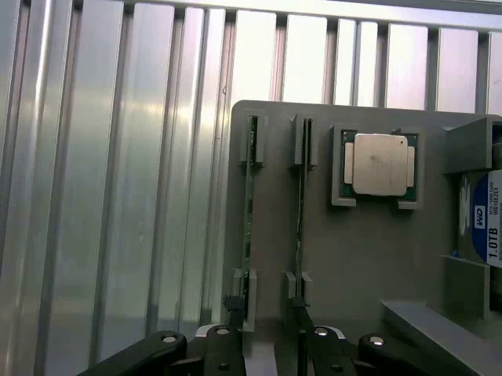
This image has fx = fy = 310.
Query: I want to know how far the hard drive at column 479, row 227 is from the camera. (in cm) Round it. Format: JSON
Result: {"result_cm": 20}
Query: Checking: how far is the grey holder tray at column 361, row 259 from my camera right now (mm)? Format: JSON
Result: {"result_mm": 223}
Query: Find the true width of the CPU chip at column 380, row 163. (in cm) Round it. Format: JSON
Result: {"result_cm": 5}
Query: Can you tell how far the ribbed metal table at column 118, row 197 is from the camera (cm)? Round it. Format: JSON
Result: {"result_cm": 23}
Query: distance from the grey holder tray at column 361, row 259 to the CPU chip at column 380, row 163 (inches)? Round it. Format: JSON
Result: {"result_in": 3}
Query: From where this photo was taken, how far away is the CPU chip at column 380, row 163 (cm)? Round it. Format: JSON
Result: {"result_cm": 21}
